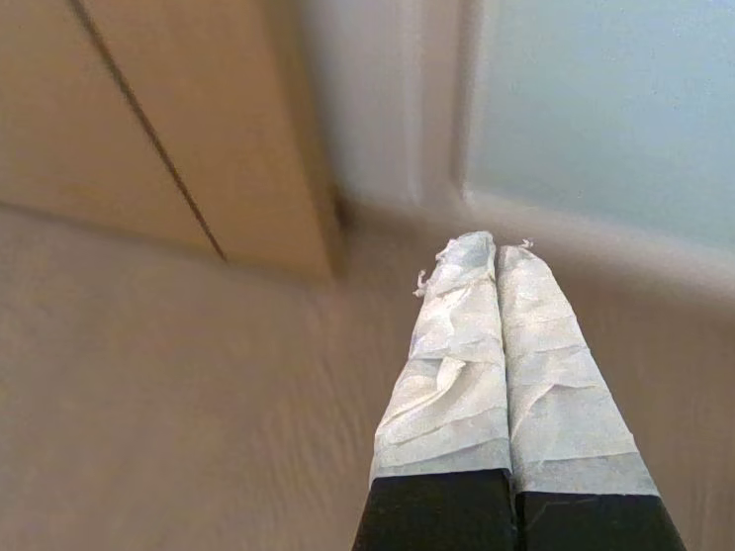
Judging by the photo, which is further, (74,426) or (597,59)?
(74,426)

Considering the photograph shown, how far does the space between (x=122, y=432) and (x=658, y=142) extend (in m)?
0.701

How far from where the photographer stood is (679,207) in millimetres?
713

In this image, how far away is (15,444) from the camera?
32.06 inches

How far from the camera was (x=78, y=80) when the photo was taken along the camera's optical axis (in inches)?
24.10

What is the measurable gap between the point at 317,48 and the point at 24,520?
24.71 inches

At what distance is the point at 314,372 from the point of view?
32.58 inches

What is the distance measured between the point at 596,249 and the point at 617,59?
0.319 meters

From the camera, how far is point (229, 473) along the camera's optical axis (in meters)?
0.779

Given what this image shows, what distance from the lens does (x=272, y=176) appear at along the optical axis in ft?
2.161

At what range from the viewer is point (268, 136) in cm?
59.6

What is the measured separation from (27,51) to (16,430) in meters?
0.467

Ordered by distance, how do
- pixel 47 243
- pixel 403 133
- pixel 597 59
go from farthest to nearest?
1. pixel 47 243
2. pixel 403 133
3. pixel 597 59

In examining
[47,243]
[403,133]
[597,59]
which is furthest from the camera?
[47,243]

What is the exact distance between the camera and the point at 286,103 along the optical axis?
1.791ft

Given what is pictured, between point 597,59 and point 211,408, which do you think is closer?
point 597,59

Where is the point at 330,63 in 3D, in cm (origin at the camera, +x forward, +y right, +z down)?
(65.7, -3.5, -21.3)

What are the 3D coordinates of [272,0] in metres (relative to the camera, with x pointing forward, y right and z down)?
(0.469, -0.067, -0.196)

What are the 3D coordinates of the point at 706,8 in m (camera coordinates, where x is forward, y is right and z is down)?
(0.488, 0.269, -0.213)

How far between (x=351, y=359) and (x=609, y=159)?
39.8cm

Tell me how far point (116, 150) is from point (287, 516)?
450mm

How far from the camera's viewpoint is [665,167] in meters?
0.664
